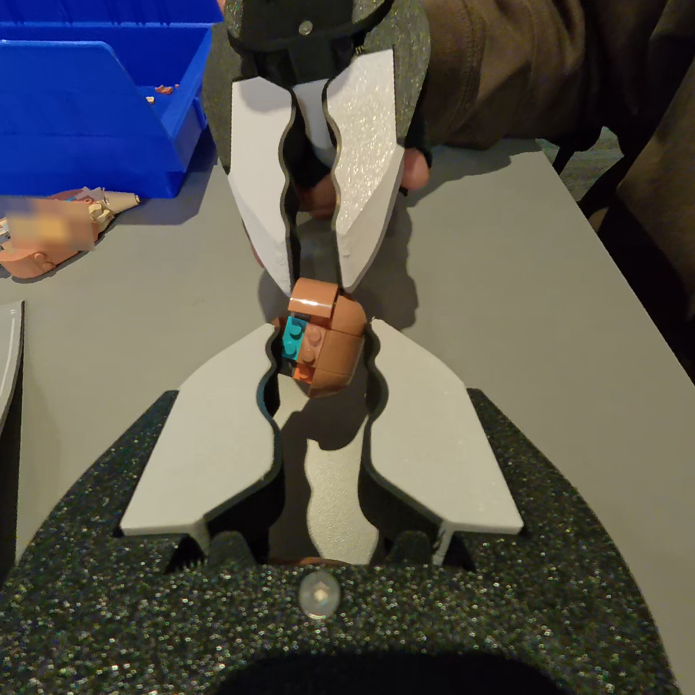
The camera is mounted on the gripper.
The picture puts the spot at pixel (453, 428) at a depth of 8.3 cm.
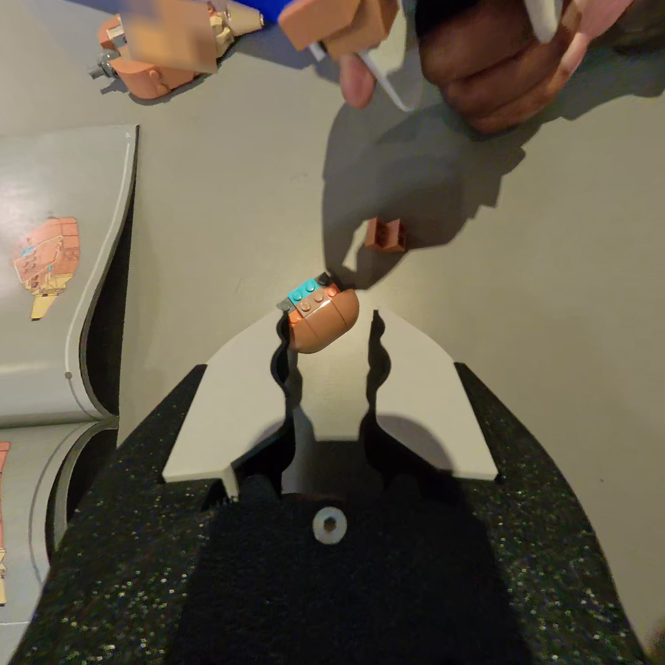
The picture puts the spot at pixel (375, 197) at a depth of 16.9 cm.
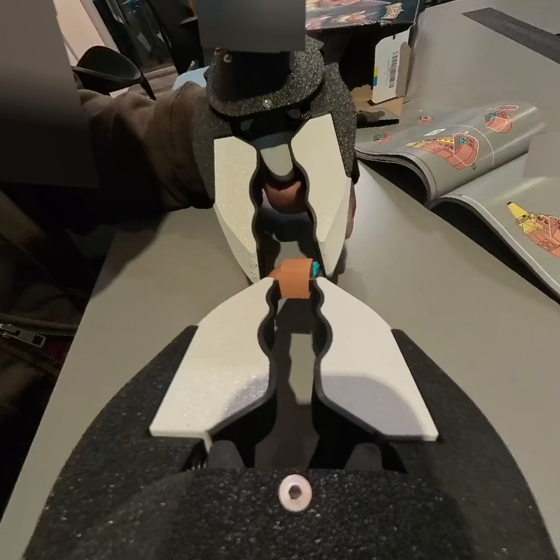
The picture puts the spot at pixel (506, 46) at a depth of 41.1 cm.
